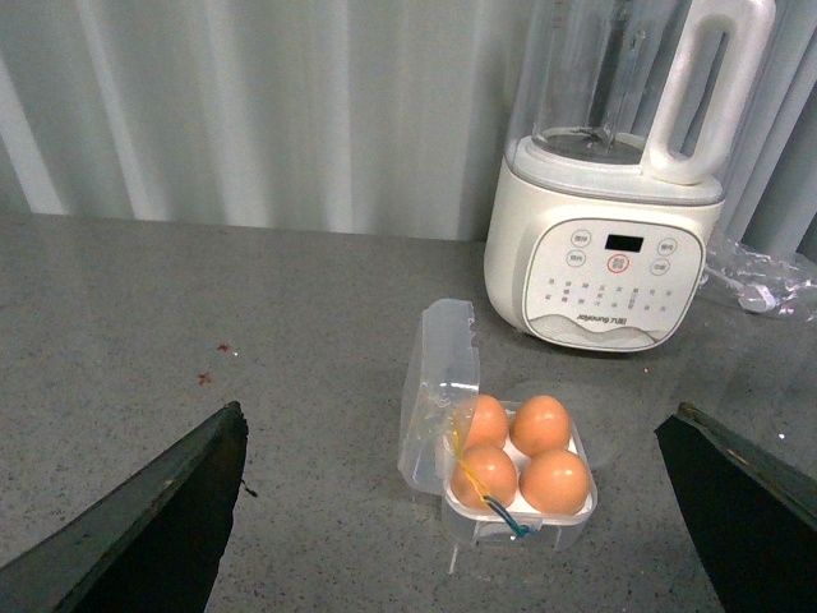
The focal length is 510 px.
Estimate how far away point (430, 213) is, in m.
0.71
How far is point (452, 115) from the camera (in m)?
0.64
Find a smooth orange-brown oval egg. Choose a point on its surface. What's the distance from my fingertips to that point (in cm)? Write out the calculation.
Where the fingertips would meet: at (452, 421), depth ~ 10.2 cm
Smooth orange-brown oval egg: at (540, 428), depth ~ 34.9 cm
Ahead = object depth - fingertip depth = 34.9 - 10.2 = 24.7 cm
Right of the fingertips ~ 8.2 cm
Down from the fingertips ~ 5.7 cm
Straight-line distance = sqrt(ahead**2 + right**2 + down**2) = sqrt(24.7**2 + 8.2**2 + 5.7**2) = 26.6 cm
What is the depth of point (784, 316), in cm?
60.0
